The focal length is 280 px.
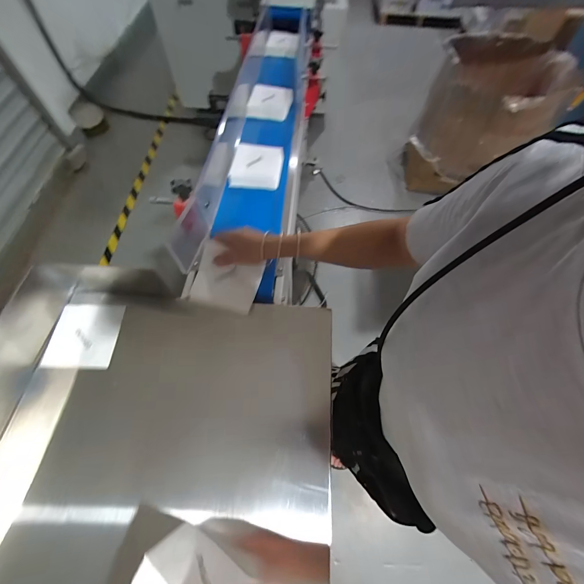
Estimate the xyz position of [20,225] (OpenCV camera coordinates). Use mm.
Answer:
(-1714, -421, 1796)

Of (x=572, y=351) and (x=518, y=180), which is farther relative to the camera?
(x=518, y=180)

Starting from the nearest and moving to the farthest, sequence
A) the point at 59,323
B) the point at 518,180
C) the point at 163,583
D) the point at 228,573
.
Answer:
the point at 518,180, the point at 163,583, the point at 228,573, the point at 59,323

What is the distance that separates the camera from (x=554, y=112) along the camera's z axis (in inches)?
53.77

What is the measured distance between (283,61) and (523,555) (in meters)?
1.31

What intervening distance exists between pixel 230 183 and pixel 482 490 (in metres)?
0.72

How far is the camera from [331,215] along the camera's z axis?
1.84m

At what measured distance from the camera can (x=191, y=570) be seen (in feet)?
1.04

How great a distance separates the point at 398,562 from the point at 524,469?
1.27 m

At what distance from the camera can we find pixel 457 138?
1535 mm

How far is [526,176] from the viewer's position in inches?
8.01

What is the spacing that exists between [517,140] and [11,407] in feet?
6.77

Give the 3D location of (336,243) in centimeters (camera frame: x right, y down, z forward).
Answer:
(7.6, -8.2, 48.3)

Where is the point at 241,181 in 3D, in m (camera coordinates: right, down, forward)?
(-0.128, -0.282, 0.726)

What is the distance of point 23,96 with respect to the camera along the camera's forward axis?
165.9 cm

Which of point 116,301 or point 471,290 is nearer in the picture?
point 471,290

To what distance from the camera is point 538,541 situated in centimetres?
17.1

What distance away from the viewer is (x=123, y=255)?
1.73 m

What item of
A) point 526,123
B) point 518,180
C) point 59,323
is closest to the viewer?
point 518,180

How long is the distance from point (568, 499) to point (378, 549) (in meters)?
1.27

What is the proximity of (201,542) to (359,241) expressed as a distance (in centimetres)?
47.3

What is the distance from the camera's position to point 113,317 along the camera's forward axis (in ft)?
1.75

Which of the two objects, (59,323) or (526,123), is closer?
(59,323)
